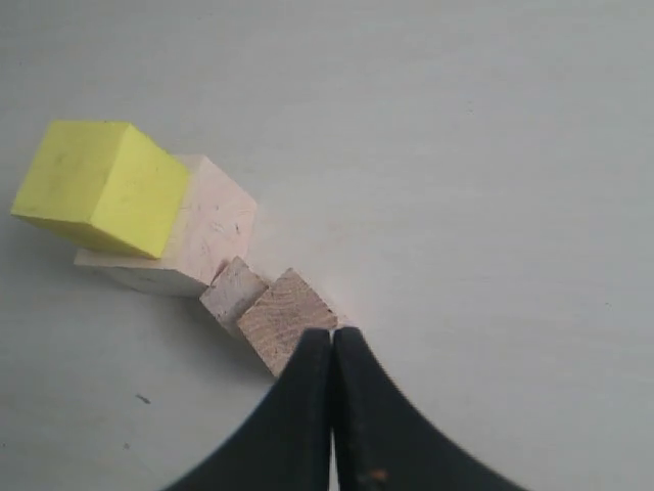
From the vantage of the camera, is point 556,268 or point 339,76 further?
point 339,76

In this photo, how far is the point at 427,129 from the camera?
371 mm

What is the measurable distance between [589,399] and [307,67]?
0.32 m

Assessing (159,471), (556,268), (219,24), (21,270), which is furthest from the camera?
(219,24)

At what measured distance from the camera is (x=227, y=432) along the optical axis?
33.7 centimetres

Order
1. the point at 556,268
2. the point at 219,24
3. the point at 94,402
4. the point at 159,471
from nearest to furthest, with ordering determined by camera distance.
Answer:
the point at 556,268
the point at 159,471
the point at 94,402
the point at 219,24

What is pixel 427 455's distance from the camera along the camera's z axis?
0.07 meters

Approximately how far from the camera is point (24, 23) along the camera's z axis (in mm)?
615

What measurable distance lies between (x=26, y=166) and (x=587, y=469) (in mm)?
534

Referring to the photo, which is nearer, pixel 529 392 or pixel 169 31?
pixel 529 392

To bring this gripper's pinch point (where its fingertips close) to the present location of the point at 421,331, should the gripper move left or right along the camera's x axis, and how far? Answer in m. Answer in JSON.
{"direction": "right", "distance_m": 0.059}

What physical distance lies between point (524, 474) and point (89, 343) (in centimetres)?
32.4

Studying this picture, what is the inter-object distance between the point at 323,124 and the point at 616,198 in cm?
21.3

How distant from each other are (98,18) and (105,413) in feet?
1.39

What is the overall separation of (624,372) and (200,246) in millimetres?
255

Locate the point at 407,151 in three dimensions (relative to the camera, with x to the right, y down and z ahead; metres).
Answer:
(0.060, -0.054, 0.369)

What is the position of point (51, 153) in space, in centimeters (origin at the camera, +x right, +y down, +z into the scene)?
(-15.6, -4.1, 29.0)

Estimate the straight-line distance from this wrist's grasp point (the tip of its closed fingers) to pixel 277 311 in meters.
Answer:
0.18

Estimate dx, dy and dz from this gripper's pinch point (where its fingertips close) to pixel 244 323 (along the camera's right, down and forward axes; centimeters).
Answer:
(-5.0, 2.5, 18.3)

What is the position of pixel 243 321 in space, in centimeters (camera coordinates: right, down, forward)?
(-4.9, 5.8, 30.4)

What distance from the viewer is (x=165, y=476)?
0.34 metres

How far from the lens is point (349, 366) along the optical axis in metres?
0.10

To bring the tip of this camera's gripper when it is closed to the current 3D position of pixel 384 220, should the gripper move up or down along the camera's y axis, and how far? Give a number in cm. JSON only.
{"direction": "up", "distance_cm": 3.7}

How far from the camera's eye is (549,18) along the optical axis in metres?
0.37

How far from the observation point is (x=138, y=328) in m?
0.39

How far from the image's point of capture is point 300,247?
36.9 cm

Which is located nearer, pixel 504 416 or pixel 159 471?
pixel 504 416
